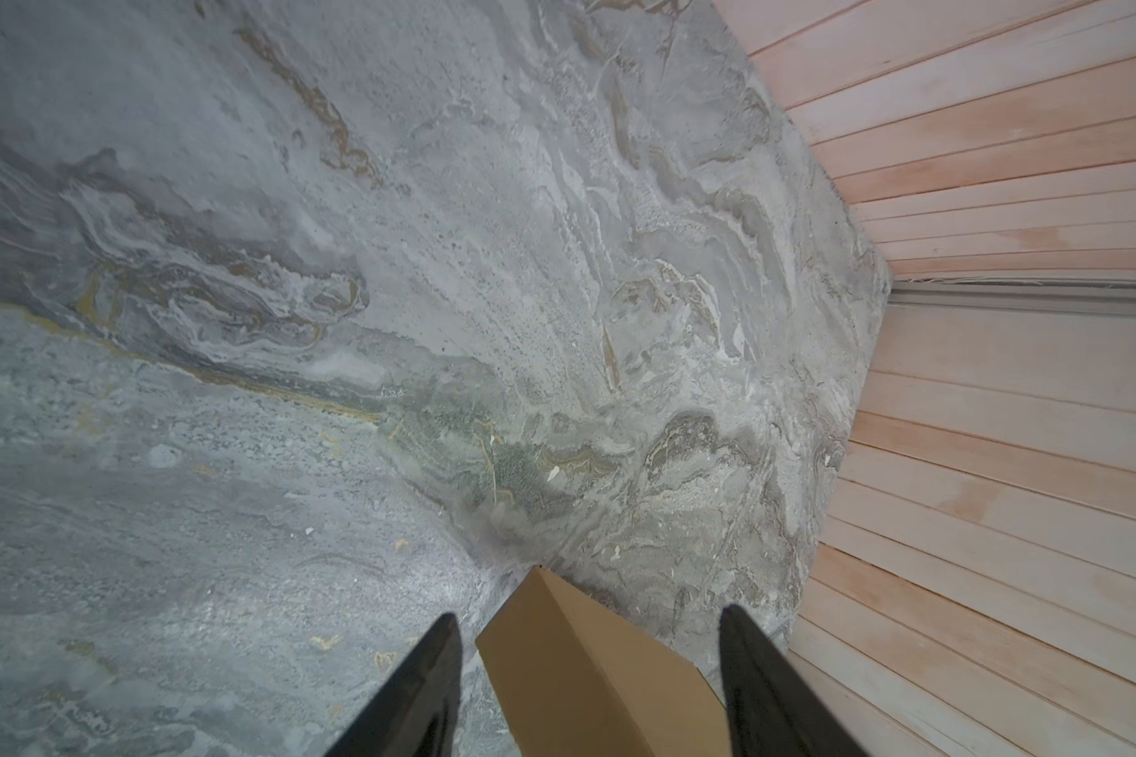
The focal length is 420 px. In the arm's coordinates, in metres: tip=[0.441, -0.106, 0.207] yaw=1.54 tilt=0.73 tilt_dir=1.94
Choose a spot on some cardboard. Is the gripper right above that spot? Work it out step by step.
Cardboard: at (596, 689)
Where the gripper would land: (366, 431)
Gap right in the picture ~ 0.053 m
Gap up in the picture ~ -0.089 m
Picture right, in the arm's axes = (cos(yaw), sin(yaw)) = (cos(1.54), sin(1.54)) = (0.031, 1.000)
Picture up, in the arm's axes = (-sin(yaw), cos(yaw)) = (-1.000, 0.031)
Move = gap right * picture right + gap up * picture up = 0.053 * (0.031, 1.000) + (-0.089) * (-1.000, 0.031) = (0.091, 0.050) m
New position = tip + move = (0.441, -0.106) + (0.091, 0.050) = (0.532, -0.056) m
Distance to move = sqrt(0.091**2 + 0.050**2) = 0.104 m
Lined up (within 0.02 m)? 0.104 >= 0.02, so no
